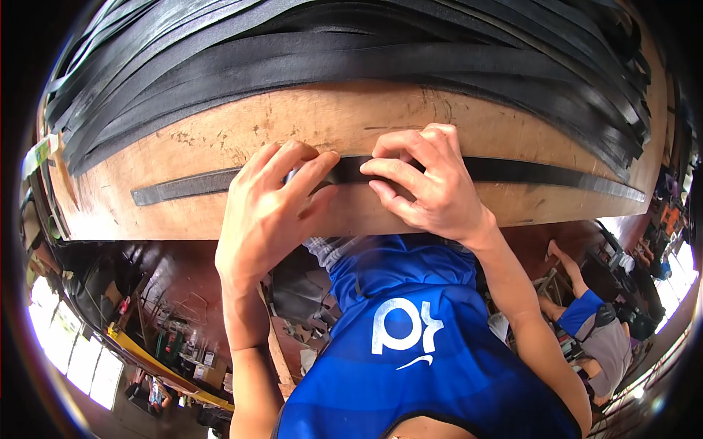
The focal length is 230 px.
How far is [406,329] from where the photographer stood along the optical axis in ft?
0.92

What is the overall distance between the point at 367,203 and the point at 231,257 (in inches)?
6.16

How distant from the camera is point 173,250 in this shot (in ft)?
4.30

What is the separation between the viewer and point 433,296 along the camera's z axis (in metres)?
0.32

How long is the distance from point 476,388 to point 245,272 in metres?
0.26

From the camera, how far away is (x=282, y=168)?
16.2 centimetres

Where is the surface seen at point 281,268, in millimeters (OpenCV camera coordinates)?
(-487, 286, 1255)

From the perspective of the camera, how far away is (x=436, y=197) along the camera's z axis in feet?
0.59

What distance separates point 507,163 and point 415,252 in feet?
0.75

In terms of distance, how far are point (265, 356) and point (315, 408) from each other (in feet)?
0.54

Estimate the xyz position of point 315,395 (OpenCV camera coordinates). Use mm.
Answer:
(-51, 185, 180)

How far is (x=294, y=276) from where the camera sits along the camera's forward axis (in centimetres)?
125.7

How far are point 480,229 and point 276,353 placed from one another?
1.11 metres

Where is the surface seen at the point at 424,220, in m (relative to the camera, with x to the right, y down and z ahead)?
(0.061, 0.001, 0.221)

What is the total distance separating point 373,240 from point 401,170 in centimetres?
25.8

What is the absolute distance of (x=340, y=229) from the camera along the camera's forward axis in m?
0.28

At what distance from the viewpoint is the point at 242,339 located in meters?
0.26

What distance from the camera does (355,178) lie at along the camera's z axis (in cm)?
23.5
